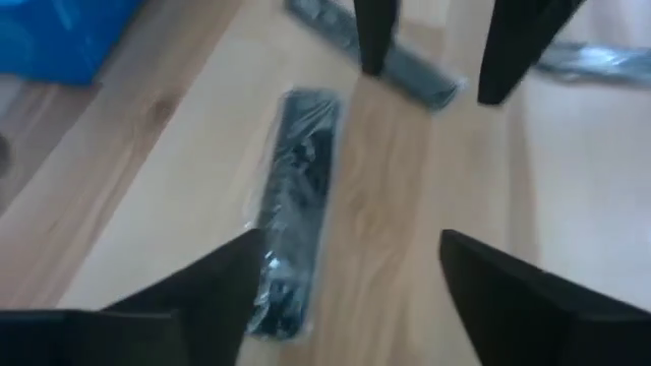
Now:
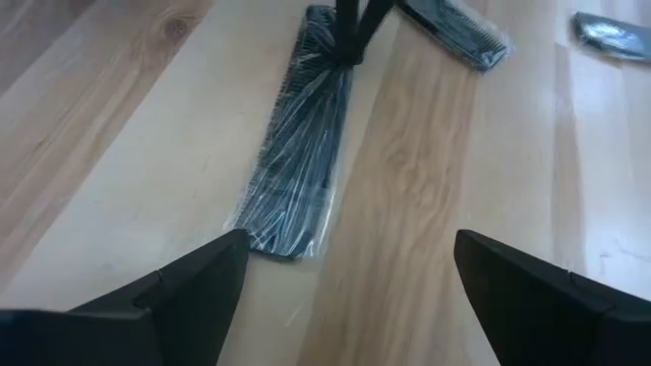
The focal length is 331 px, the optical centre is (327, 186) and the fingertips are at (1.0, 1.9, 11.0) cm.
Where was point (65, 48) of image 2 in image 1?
[70, 145]
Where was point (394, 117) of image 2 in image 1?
[353, 165]
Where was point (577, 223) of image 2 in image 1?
[533, 250]
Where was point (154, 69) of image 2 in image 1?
[144, 149]
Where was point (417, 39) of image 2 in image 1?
[373, 86]
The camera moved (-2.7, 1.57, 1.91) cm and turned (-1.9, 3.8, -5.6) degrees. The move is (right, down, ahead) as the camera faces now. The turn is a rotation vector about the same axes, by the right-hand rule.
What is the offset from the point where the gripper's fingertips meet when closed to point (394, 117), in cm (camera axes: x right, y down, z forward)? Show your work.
Match in image 1: (353, 165)
Lens distortion: small
Without the rotation = (353, 165) rotated by (1.9, -3.8, 5.6) degrees = (334, 156)
Disparity in x = 334 − 394 = -60 px
Pixels from centre = 334 − 327 = 7 px
Depth = (focal length × move right − pixels from centre × move ahead) ÷ disparity = (331 × (-2.7) − 7 × 1.91) ÷ (-60) = (-893.7 − 13.37) ÷ (-60) = -907.07 ÷ (-60) = 15.1 cm
Right of the camera = (x − centre x) × depth ÷ focal length = (394 − 327) × 15.1 ÷ 331 = 3.1 cm
Down from the camera = (y − centre y) × depth ÷ focal length = (117 − 186) × 15.1 ÷ 331 = -3.1 cm
Offset = (right, down, depth) − fingertips = (3.1, -3.1, 15.1) − (1.0, 1.9, 11.0) = (2.1, -5.0, 4.1) cm
Is that point where the fingertips would close? no
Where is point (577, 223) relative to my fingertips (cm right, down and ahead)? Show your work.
Match in image 1: (533, 250)
Lens distortion: small
Without the rotation = (533, 250) rotated by (1.9, -3.8, 5.6) degrees = (496, 254)
Disparity in x = 496 − 577 = -81 px
Pixels from centre = 496 − 327 = 169 px
Depth = (focal length × move right − pixels from centre × move ahead) ÷ disparity = (331 × (-2.7) − 169 × 1.91) ÷ (-81) = (-893.7 − 322.79) ÷ (-81) = -1216.49 ÷ (-81) = 15.0 cm
Right of the camera ≈ 11.5 cm
Down from the camera ≈ 1.7 cm
Offset = (right, down, depth) − fingertips = (11.5, 1.7, 15.0) − (1.0, 1.9, 11.0) = (10.5, -0.2, 4.0) cm
Is that point where the fingertips would close? no
